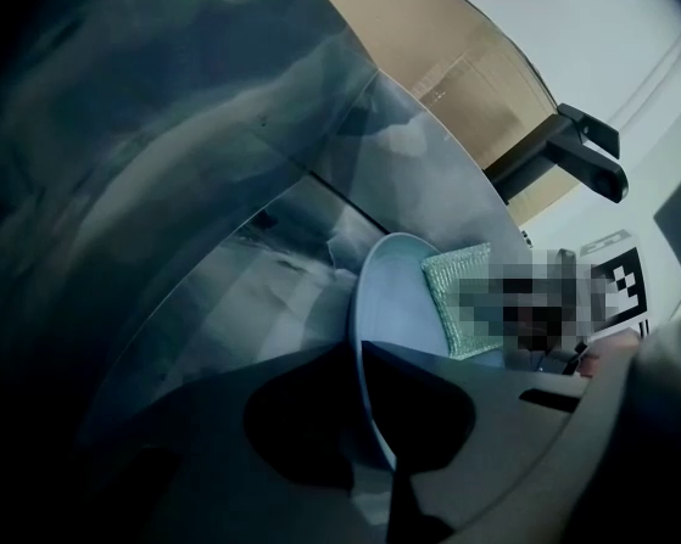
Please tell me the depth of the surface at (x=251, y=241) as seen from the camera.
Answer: 11.4 cm.
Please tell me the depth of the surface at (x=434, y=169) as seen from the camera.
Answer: 15.3 cm.
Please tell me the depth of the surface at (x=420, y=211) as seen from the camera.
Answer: 18.9 cm.
